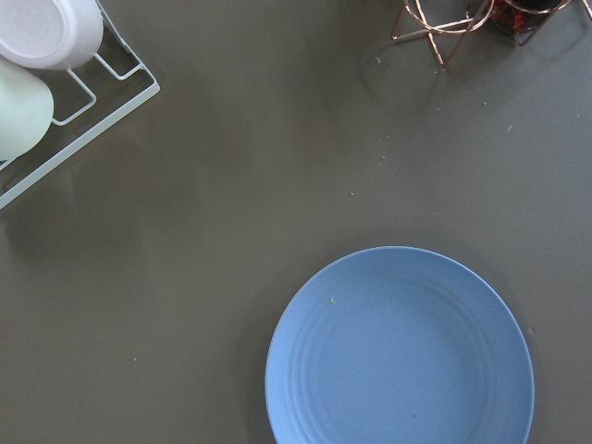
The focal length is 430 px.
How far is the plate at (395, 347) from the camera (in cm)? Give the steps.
Physical span ≈ 22.0 cm
Opposite edges: (270, 345), (525, 345)
Span in the image = 525 - 270 = 255 px
Depth = focal length * physical span / span in the image = 430 * 22.0 / 255 = 37.1 cm
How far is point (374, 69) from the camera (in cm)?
44.6
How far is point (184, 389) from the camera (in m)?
0.378
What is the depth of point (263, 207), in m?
0.413
